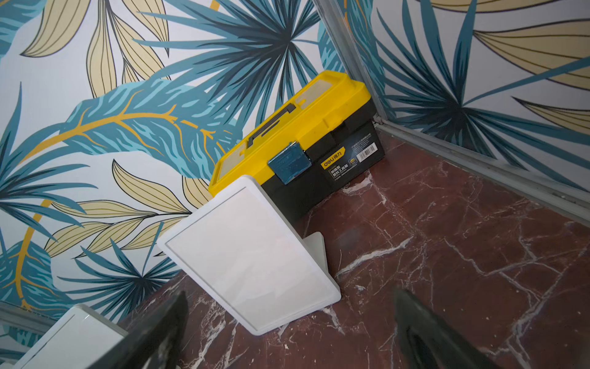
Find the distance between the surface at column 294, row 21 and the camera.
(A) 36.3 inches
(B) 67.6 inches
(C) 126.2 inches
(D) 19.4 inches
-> D
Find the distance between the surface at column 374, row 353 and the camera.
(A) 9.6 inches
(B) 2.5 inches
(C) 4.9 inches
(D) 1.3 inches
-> A
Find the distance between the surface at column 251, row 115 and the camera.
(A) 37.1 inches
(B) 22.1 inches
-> B
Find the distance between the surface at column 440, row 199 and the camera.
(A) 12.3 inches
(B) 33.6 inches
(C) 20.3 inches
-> A
